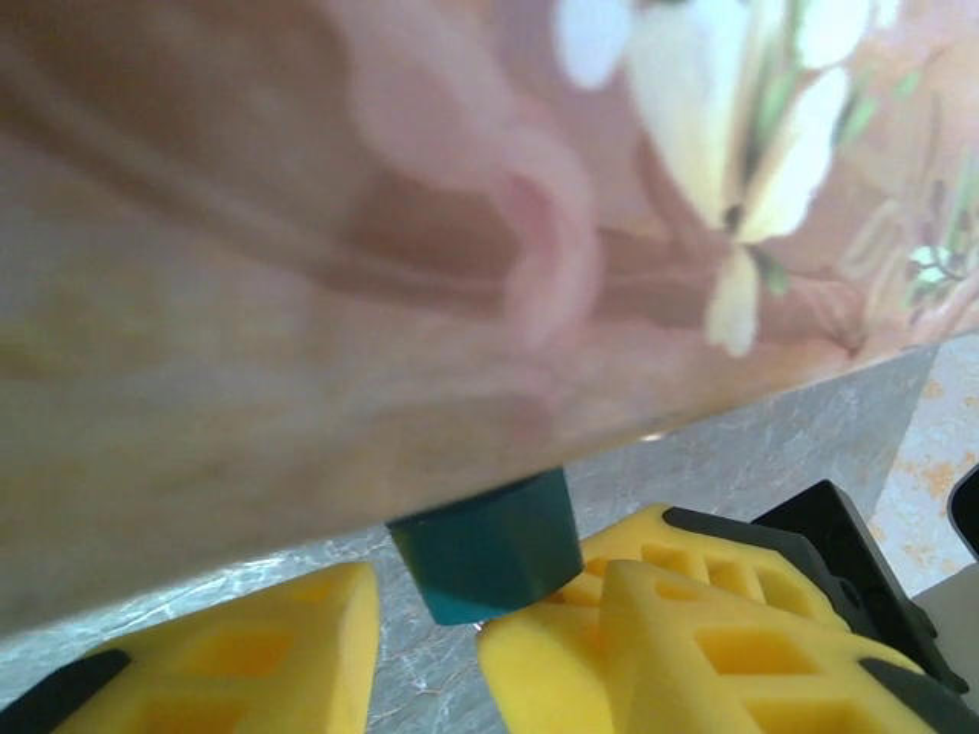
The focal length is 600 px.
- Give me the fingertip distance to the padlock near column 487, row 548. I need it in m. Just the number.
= 0.018
